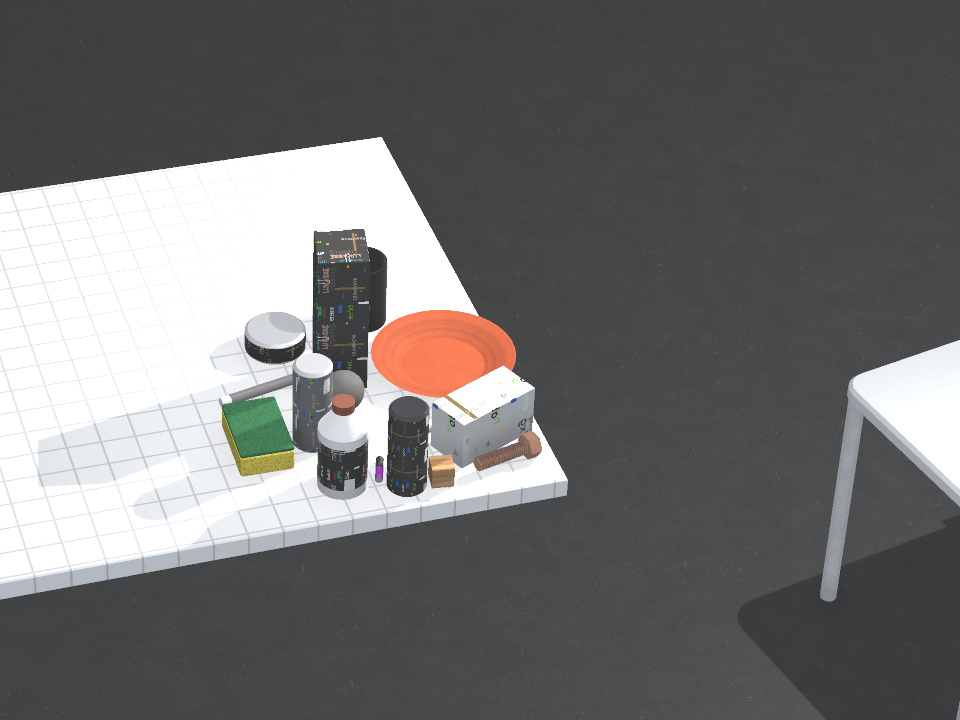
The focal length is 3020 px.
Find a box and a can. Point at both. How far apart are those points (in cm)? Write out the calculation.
Box: at (341, 299), depth ≈ 405.6 cm
Can: at (275, 337), depth ≈ 417.9 cm
Difference in the image plane ≈ 10.9 cm
Depth difference = 417.9 − 405.6 = 12.3 cm
Total distance = √(difference in the image plane² + depth difference²) = √(10.9² + 12.3²) = 16.4 cm
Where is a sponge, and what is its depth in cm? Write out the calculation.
Position in the image: (257, 436)
Edges: (228, 441), (287, 431)
Apparent size = √((287 − 228)² + (441 − 431)²) = 60 px
Physical size ≈ 7.8 cm
Distance = focal length × physical size / apparent size = 3020 × 7.8 / 60 = 392.6 cm
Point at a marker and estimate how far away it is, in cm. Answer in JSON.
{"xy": [257, 390], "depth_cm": 412.0}
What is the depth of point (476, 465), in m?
4.01
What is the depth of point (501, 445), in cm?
406.1
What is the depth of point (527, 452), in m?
4.04
